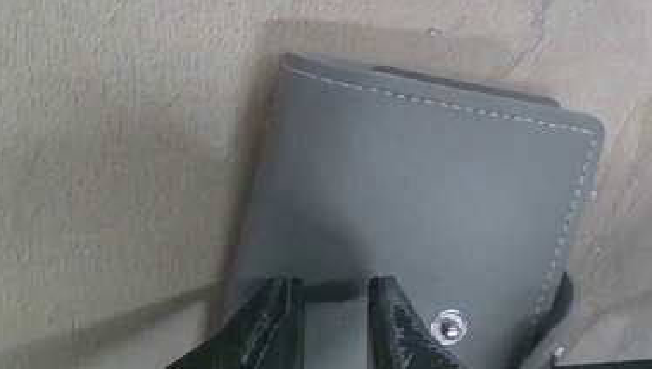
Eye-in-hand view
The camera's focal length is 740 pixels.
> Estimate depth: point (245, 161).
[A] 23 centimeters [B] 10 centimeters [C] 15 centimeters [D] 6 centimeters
[C]
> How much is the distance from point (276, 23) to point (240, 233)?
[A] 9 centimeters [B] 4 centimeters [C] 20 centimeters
[B]
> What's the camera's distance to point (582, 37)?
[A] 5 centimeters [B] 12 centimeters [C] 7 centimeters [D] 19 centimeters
[D]
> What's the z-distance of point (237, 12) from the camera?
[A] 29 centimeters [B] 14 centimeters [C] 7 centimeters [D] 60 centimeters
[B]
